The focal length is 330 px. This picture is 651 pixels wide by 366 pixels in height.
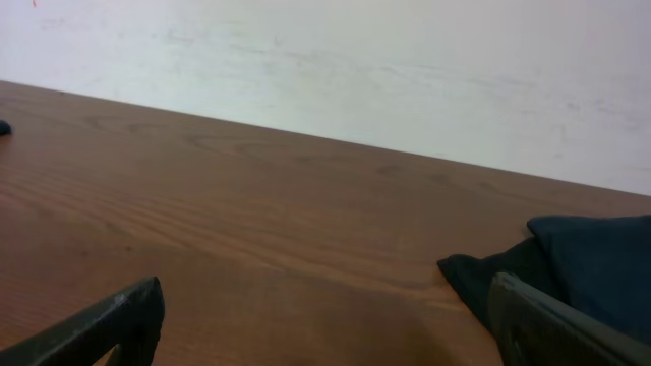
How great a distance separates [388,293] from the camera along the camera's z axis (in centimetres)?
32.2

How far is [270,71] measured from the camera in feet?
1.902

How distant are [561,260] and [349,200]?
9.82 inches

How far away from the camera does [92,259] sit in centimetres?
31.5

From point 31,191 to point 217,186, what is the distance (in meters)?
0.215

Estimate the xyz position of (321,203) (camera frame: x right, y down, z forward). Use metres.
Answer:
(-0.001, 0.030, 0.441)

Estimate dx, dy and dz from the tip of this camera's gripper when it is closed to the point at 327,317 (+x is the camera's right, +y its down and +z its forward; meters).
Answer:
(0.004, 0.085, 0.195)

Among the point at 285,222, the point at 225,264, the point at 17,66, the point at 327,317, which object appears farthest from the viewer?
the point at 17,66

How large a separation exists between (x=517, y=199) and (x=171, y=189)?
502 mm

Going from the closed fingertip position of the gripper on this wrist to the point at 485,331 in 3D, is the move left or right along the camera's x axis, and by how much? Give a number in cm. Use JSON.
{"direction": "right", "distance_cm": 14.7}

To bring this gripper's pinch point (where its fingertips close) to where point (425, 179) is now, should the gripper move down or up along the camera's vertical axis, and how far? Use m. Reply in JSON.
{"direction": "up", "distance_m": 0.038}

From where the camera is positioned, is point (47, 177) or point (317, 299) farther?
point (47, 177)

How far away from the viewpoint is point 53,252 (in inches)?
12.50

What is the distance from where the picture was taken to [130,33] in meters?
0.596

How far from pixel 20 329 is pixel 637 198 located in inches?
32.20

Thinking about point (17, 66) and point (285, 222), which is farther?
point (17, 66)

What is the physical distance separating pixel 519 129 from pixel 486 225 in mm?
210

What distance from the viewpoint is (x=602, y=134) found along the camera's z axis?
52.3 centimetres

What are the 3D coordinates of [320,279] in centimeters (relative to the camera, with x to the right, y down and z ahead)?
(-0.2, 9.7, 32.8)

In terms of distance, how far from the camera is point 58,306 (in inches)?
10.61

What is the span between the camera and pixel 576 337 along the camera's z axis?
0.208 ft

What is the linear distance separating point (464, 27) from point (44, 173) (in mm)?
621

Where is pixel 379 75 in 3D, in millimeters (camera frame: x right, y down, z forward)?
(95, -176, 547)

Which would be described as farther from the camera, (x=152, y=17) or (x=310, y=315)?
(x=152, y=17)

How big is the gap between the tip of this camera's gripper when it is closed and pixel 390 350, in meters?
0.211

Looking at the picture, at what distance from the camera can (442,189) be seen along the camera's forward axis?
508mm

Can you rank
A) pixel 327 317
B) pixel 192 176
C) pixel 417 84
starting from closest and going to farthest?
1. pixel 327 317
2. pixel 192 176
3. pixel 417 84
